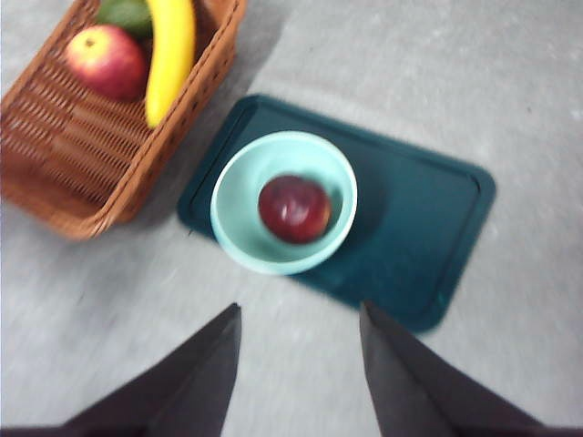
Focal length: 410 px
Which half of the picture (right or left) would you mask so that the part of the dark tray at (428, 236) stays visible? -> left
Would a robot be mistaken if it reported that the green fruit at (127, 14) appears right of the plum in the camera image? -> yes
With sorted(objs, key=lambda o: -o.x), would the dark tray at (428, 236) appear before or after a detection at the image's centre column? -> before
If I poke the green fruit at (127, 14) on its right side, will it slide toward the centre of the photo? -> no
